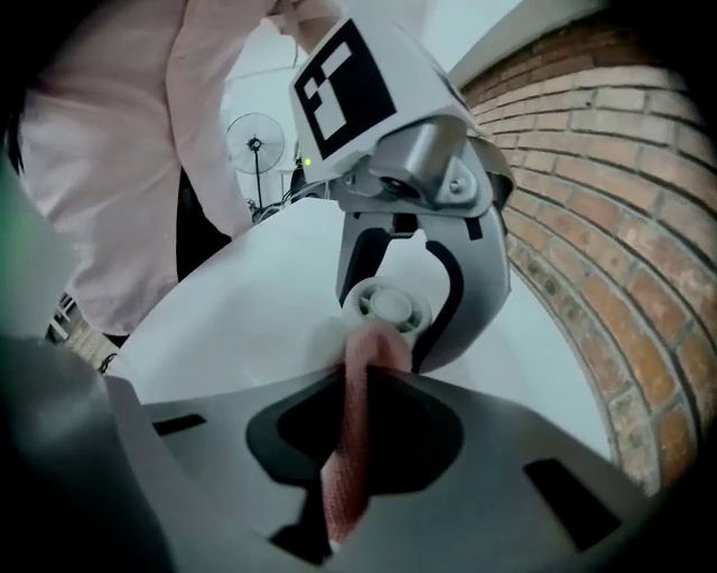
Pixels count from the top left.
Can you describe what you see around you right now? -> My gripper's jaws are holding a strip of pink, fabric-like material, and another gripper with a black-and-white square marker is holding a pale round object just beyond it. There is a white surface below, with a brick wall on the right. A person in a light pink top stands on the left, and a fan is in the background.
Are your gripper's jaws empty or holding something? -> They are holding a strip of pink material.
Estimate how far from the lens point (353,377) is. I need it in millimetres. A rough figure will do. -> approx. 75 millimeters
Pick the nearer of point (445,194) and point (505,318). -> point (445,194)
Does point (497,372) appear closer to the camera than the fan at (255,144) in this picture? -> yep
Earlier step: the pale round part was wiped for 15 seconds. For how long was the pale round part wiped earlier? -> 15 seconds
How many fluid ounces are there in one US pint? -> 16 US fluid ounces
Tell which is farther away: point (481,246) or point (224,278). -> point (224,278)
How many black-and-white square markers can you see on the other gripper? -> Just one
